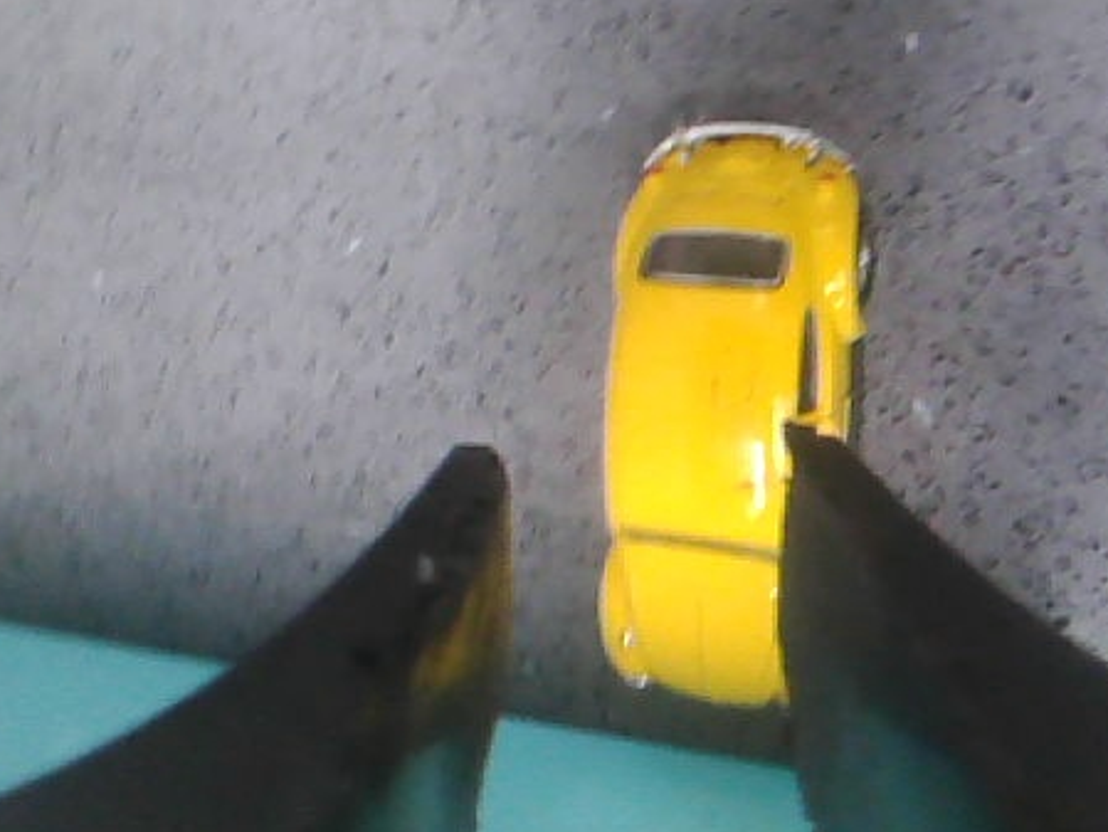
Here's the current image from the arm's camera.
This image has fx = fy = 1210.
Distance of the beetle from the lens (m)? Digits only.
0.203
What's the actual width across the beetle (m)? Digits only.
0.045
